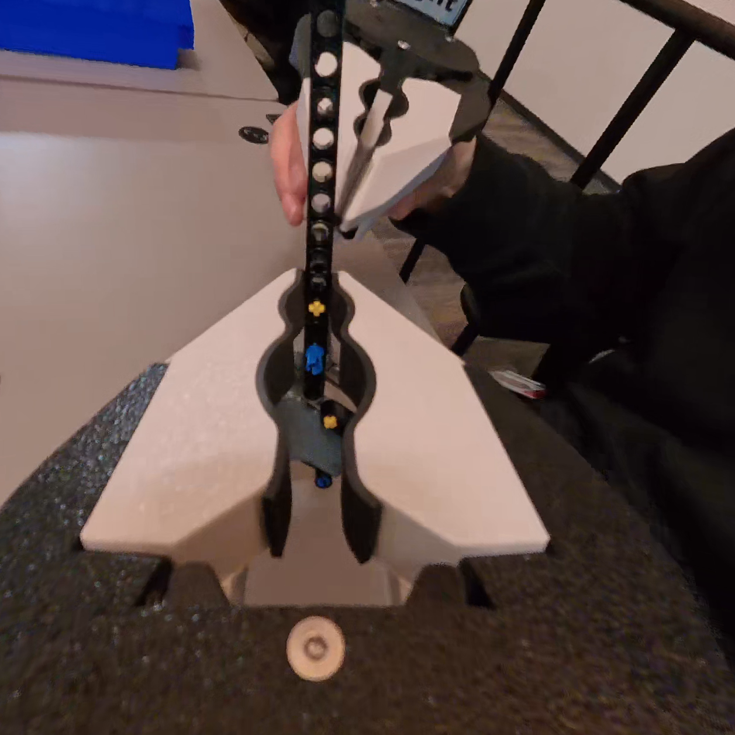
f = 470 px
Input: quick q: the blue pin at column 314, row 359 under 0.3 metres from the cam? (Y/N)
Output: Y
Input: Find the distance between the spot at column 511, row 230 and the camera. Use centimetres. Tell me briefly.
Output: Measured from the camera, the spot at column 511, row 230 is 32.7 centimetres away.
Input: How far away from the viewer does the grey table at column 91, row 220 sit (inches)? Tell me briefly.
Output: The range from the camera to the grey table at column 91, row 220 is 12.5 inches.
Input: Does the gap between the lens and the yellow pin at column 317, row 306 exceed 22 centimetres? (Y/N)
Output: N
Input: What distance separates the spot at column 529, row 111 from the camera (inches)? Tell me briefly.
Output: The distance from the camera to the spot at column 529, row 111 is 114.9 inches.
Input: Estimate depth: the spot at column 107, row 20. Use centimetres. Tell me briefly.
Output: In this image, the depth of the spot at column 107, row 20 is roughly 43.0 centimetres.
